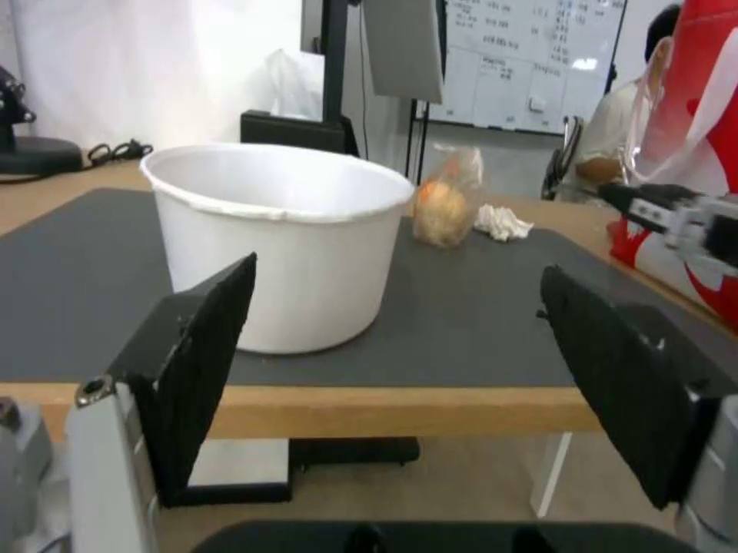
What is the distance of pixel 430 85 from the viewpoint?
1840 mm

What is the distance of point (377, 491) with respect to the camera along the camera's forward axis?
1222mm

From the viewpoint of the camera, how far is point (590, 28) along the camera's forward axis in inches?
112.30

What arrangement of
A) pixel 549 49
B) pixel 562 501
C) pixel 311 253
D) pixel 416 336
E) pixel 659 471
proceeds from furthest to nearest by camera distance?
1. pixel 549 49
2. pixel 562 501
3. pixel 416 336
4. pixel 311 253
5. pixel 659 471

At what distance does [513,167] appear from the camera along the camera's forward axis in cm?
328.7

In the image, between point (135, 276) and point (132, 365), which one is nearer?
point (132, 365)

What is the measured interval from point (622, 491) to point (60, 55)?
182.2 cm

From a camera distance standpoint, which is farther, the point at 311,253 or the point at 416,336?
the point at 416,336

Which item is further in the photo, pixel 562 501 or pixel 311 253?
pixel 562 501

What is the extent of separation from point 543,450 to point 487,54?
2.239 meters

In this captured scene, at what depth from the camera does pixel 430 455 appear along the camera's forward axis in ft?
4.492

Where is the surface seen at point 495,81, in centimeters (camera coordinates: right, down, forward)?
(97.9, -113.9, 286.9)

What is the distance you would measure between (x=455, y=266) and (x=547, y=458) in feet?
3.201

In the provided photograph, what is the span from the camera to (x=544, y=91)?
2.967 metres

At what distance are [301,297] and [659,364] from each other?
0.219 m

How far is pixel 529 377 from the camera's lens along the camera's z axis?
313 millimetres

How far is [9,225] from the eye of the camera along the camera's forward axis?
0.415m

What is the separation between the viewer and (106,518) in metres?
0.059

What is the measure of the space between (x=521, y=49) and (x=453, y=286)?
9.636 ft

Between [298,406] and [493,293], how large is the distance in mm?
263

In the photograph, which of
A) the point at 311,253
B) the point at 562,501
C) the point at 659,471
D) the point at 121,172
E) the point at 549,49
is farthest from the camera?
the point at 549,49

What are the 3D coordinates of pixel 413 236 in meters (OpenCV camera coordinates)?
(0.065, -0.046, 0.548)

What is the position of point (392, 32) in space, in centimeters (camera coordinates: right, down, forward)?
(11.8, -91.0, 183.5)
